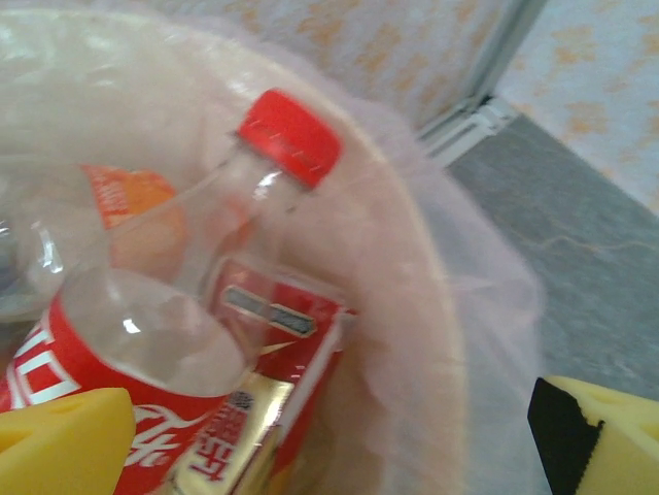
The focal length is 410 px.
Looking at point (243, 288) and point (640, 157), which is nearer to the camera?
point (243, 288)

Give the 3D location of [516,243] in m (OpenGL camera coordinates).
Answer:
(0.231, 0.006, -0.485)

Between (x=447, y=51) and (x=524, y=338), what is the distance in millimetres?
343

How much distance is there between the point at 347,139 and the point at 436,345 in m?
0.076

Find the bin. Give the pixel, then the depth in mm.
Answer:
[417, 310], 130 mm

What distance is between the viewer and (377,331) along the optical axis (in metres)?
0.159

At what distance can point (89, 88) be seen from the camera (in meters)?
0.175

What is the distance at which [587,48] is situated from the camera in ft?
1.613

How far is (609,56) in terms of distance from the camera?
0.479 m

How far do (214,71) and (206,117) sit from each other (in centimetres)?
2.6

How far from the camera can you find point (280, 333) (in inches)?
6.26

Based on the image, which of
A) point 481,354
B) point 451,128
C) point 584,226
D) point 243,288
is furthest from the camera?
point 451,128

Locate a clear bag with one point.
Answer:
[494, 310]

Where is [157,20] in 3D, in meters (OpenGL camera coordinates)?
(-0.065, 0.088, -0.155)

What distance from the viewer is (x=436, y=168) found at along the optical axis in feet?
1.730

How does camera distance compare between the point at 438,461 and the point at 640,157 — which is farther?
the point at 640,157

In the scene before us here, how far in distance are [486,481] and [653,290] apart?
1.020ft

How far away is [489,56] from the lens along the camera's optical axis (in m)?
0.560

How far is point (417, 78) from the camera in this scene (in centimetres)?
47.8

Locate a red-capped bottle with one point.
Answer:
(206, 310)
